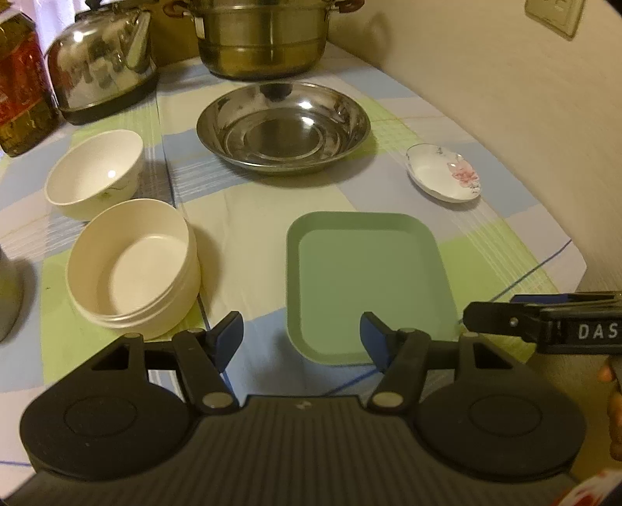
**Length of the straight line joining the wide round steel dish at 283,128 and the spot at pixel 259,144? Use inches.**
1.9 inches

**Figure out the depth difference between the shiny steel kettle at 102,66 and the closer cream round plastic tub at 134,268
Use inches.**
3.6 inches

**Which is at less depth: the wide round steel dish at 283,128 or the rectangular green plastic tray at 369,283?**
The rectangular green plastic tray

**How long would a straight line from the spot at pixel 371,265 to the shiny steel kettle at 102,66 be? Use inches.**
20.7 inches

**Let me check the distance from the rectangular green plastic tray at 369,283 to the cream round plastic tub at 134,268. Use inches.**
8.5 inches

